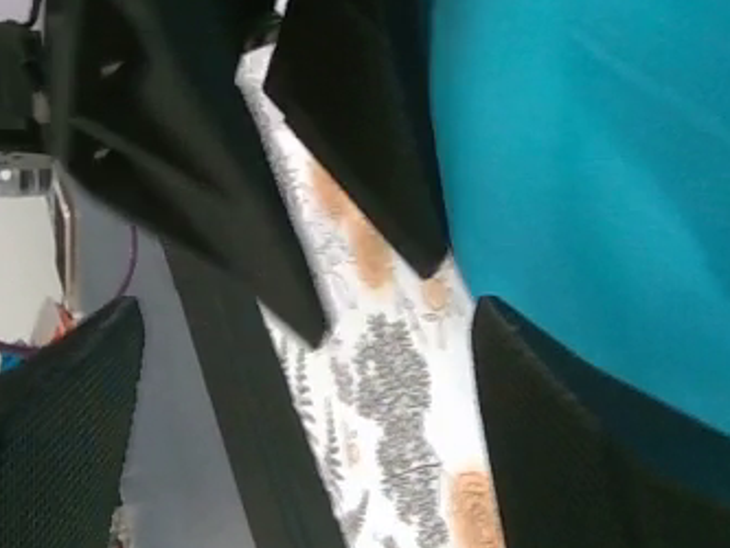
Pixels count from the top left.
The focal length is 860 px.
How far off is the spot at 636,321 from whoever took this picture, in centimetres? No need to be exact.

Roughly 18 centimetres

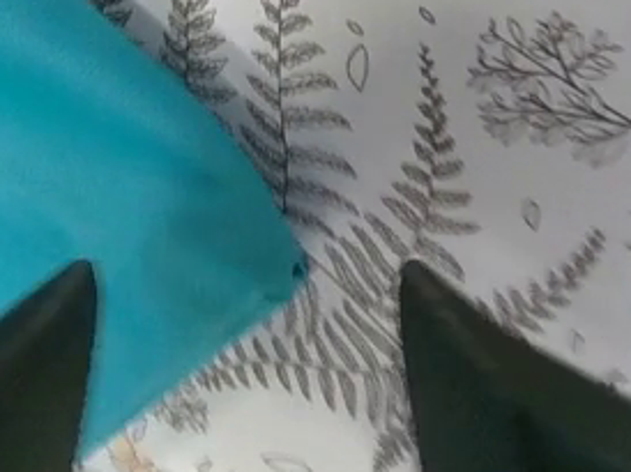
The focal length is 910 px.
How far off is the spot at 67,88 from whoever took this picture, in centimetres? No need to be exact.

Roughly 17 centimetres

